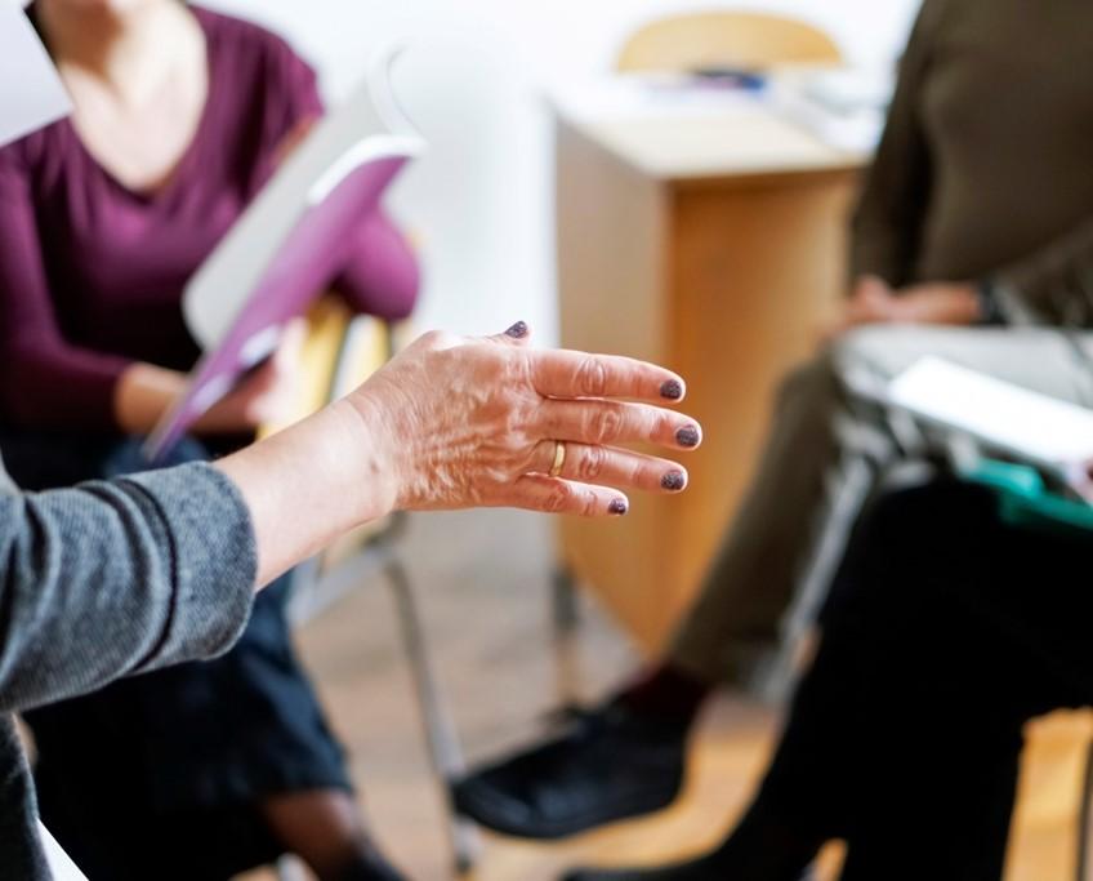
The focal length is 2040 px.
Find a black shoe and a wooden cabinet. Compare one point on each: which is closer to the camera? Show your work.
Black shoe: at (580, 777), depth ≈ 189.7 cm
Wooden cabinet: at (695, 308), depth ≈ 216.6 cm
Comparison: 189.7 < 216.6
Closer: black shoe
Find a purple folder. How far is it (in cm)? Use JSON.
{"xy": [284, 250], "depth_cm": 155.0}
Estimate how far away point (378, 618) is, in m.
2.530
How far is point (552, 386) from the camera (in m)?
1.316
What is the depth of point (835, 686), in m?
1.702
